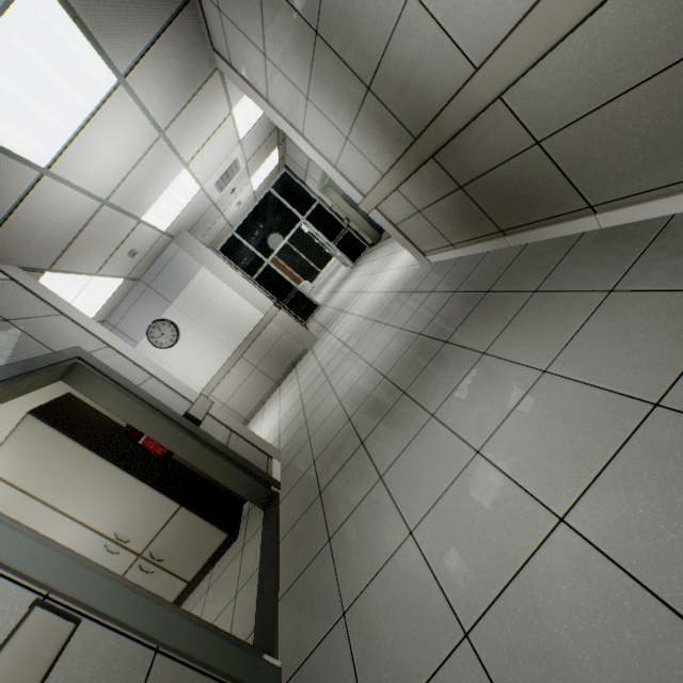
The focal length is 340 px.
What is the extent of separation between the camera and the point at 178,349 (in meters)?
6.65

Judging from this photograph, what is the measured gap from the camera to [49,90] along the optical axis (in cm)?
240

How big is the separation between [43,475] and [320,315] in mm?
6829

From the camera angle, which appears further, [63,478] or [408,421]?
[63,478]

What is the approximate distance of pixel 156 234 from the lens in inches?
219

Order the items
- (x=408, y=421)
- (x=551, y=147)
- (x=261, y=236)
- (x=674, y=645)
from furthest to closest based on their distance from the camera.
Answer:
(x=261, y=236) → (x=408, y=421) → (x=551, y=147) → (x=674, y=645)

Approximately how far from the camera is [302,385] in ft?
17.8

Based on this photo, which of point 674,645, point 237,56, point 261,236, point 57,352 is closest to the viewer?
point 674,645

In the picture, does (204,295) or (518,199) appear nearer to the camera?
(518,199)

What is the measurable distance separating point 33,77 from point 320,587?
3.67 meters

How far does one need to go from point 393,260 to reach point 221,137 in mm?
3368

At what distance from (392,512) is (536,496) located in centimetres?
80

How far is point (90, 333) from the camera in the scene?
3293 mm

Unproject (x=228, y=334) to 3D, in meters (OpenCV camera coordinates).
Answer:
(-2.23, -0.14, 6.77)

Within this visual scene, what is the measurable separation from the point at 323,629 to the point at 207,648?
53cm

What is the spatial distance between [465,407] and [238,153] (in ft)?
19.4

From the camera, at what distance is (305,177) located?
9.11m

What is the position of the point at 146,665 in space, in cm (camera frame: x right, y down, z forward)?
(-77, 129, 136)

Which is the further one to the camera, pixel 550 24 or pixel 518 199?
pixel 518 199

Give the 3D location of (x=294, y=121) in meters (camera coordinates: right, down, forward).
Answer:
(-0.52, -2.39, 3.71)

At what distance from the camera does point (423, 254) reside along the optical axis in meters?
4.27

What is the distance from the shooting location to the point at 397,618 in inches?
54.6

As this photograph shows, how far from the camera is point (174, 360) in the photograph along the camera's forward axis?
21.9 ft
